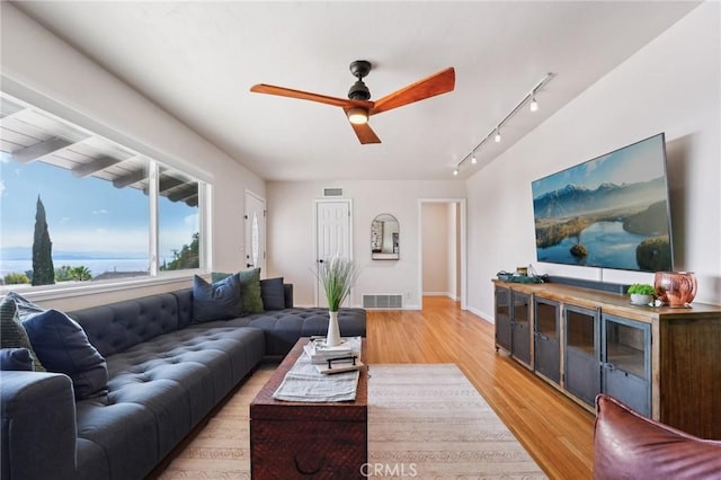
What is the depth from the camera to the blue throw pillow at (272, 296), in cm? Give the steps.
Edges: (272, 277), (272, 310)
Real size parallel to the image plane ≈ 38.1 cm
Size in the image = 310 − 277 = 33 px
Focal length ≈ 320 px
Depth = focal length × real size / size in the image = 320 × 38.1 / 33 = 369.5 cm
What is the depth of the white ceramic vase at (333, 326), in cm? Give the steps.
Edges: (333, 311), (333, 346)
Real size parallel to the image plane ≈ 21.6 cm
Size in the image = 346 − 311 = 35 px
Depth = focal length × real size / size in the image = 320 × 21.6 / 35 = 197.5 cm
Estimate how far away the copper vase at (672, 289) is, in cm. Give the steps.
Edges: (653, 286), (697, 286)
Real size parallel to the image plane ≈ 24.0 cm
Size in the image = 697 − 653 = 44 px
Depth = focal length × real size / size in the image = 320 × 24.0 / 44 = 174.5 cm
